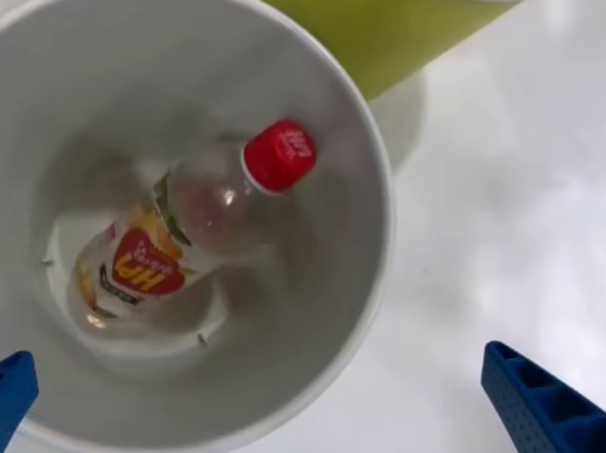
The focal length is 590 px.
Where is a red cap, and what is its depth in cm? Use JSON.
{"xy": [279, 157], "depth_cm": 30.3}
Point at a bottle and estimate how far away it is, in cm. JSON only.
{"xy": [204, 211], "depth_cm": 31.7}
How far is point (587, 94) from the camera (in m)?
0.58
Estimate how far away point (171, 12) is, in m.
0.29
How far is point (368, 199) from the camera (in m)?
0.30
